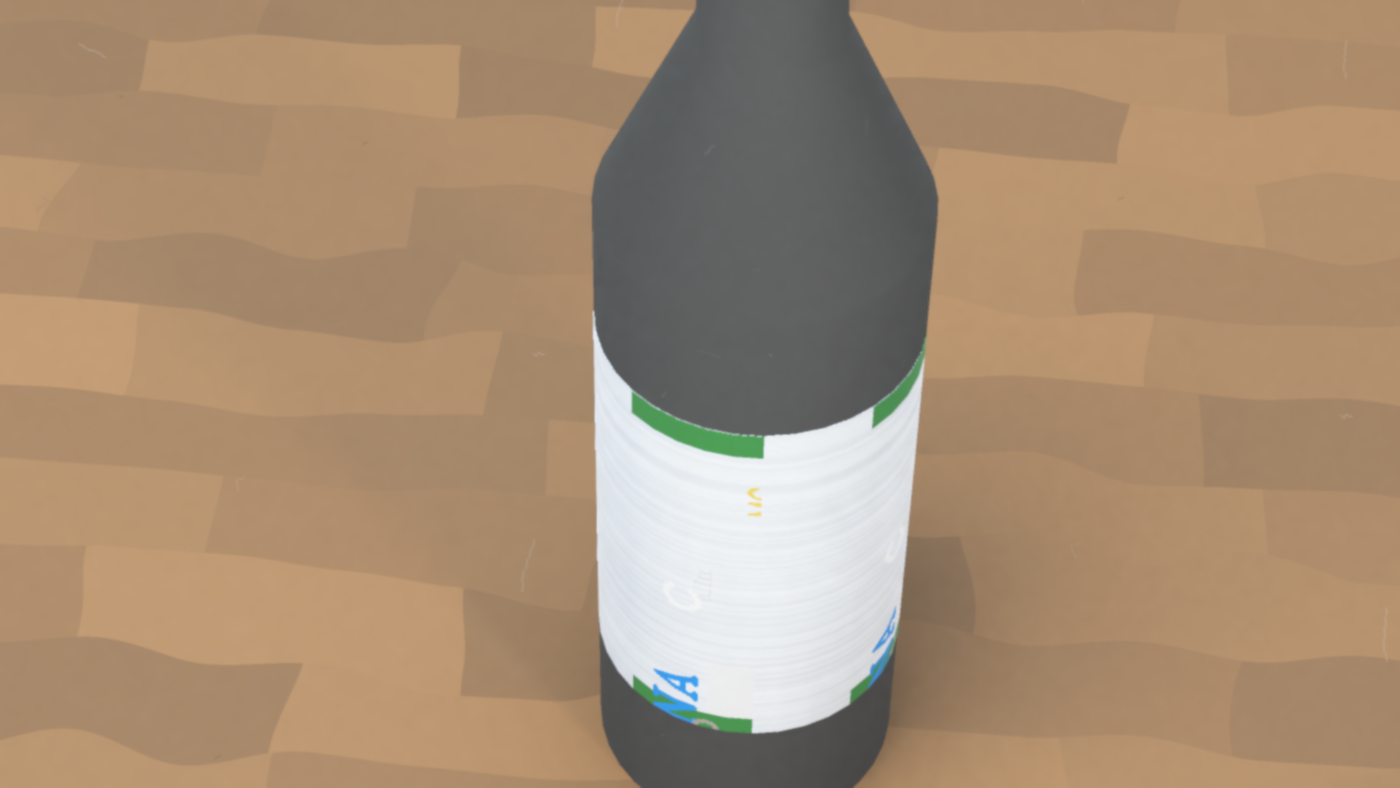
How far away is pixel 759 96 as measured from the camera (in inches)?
25.06

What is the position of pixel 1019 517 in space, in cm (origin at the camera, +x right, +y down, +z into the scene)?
(8.9, 3.4, 86.5)

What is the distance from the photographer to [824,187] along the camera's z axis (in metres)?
0.647

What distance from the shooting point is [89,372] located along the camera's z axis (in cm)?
89.7

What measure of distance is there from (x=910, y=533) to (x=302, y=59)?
0.267 m

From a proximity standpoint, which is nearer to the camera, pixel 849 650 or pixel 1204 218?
pixel 849 650

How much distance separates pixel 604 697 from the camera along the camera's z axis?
0.802 metres

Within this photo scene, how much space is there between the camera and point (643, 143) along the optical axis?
65.9 centimetres

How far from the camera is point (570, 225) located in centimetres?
94.0

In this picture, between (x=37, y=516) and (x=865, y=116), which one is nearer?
(x=865, y=116)

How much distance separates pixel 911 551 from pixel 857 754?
82 mm

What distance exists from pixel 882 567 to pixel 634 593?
6.0cm

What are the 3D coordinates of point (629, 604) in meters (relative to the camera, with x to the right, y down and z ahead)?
(-0.017, 0.051, 0.751)

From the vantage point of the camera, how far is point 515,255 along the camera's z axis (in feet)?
3.055

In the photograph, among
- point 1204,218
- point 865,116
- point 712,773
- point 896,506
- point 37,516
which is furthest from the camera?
point 1204,218

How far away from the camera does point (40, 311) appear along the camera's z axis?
913 millimetres

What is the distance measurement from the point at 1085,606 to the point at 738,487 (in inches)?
7.06

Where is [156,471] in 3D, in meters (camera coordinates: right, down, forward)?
(-0.152, 0.022, 0.872)

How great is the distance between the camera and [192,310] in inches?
35.99

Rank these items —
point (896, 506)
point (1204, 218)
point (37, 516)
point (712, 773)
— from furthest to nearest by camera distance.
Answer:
point (1204, 218) → point (37, 516) → point (712, 773) → point (896, 506)

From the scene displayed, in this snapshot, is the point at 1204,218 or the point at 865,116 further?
the point at 1204,218

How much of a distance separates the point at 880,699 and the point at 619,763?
7.1 cm

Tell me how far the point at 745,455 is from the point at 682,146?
78mm
